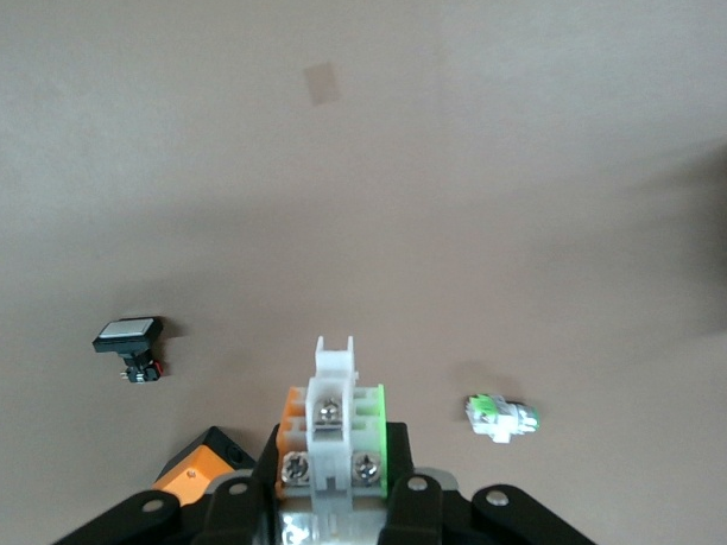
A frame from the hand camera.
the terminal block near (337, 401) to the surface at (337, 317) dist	12.4 inches
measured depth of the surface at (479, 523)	4.2 inches
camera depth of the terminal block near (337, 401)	4.8 inches
